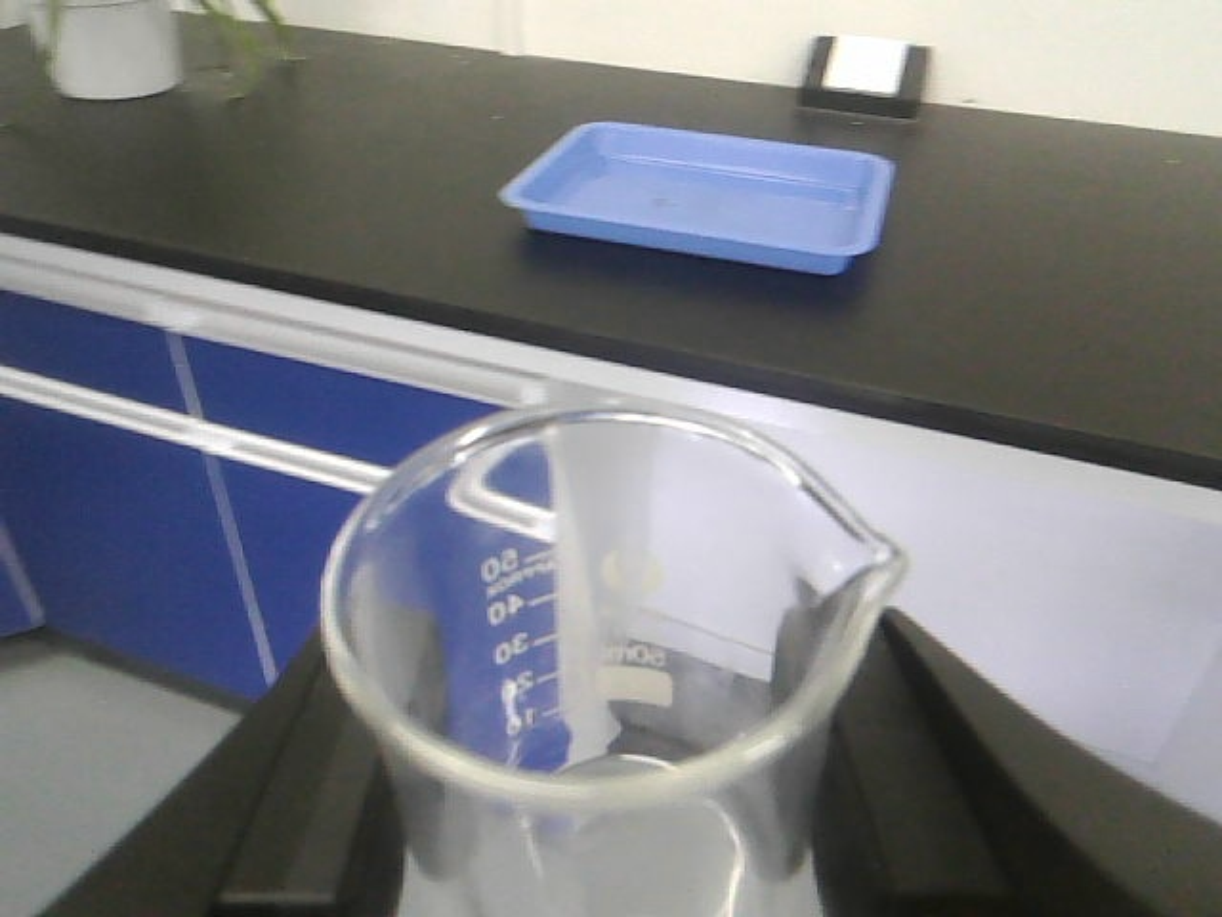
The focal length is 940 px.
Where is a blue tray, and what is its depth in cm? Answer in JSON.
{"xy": [705, 197], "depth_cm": 92.9}
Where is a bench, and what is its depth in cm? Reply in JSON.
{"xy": [1070, 251], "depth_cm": 84.8}
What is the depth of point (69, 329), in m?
0.959
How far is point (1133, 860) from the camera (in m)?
0.067
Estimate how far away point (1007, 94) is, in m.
1.194
